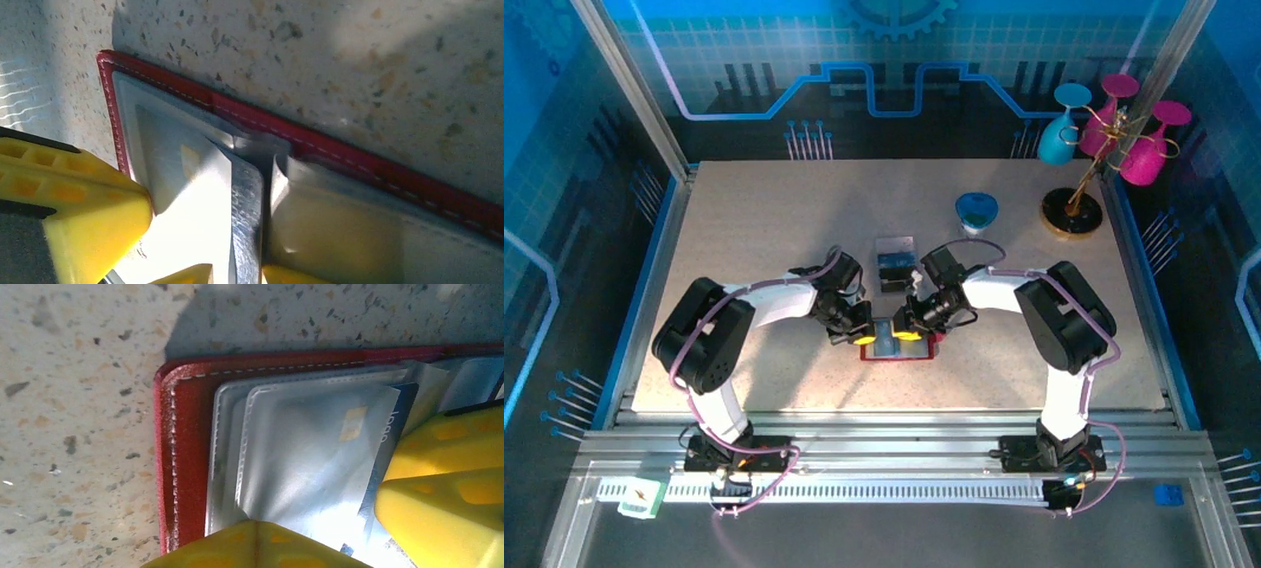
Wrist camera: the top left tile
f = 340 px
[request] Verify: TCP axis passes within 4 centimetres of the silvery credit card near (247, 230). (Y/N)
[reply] Y.
